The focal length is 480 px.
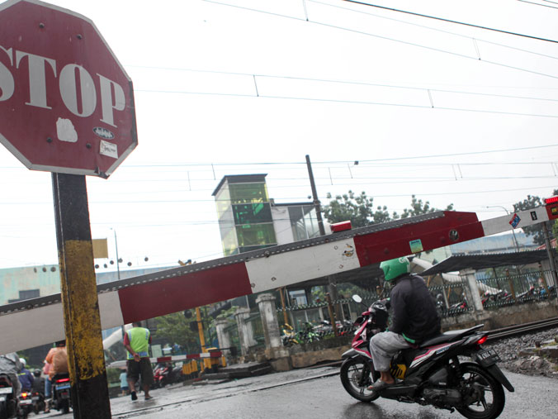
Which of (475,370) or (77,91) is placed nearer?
(77,91)

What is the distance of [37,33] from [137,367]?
310 inches

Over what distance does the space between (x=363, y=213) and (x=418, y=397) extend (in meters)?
35.2

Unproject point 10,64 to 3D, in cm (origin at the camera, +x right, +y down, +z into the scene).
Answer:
(-127, -68, 228)

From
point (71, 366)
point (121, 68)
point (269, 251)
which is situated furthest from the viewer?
point (269, 251)

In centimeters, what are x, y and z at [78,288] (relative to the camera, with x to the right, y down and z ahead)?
(-91, 36, 219)

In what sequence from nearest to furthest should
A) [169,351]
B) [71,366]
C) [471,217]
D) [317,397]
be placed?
1. [71,366]
2. [471,217]
3. [317,397]
4. [169,351]

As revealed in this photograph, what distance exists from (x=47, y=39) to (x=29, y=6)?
182mm

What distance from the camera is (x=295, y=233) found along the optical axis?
39.2 metres

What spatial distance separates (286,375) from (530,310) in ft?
30.5

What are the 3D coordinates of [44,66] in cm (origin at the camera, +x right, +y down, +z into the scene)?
(-116, -70, 238)

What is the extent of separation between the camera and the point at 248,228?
36.8m

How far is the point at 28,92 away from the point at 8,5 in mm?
462

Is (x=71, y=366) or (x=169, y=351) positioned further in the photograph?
(x=169, y=351)

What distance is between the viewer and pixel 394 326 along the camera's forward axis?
4219 mm

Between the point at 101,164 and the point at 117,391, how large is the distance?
87.2ft

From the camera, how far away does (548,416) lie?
12.0ft

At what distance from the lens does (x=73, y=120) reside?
238 cm

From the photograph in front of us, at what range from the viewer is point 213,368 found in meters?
14.6

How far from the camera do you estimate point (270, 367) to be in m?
12.7

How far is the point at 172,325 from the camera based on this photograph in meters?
30.3

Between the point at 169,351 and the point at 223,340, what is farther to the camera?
the point at 169,351

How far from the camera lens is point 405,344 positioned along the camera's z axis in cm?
418
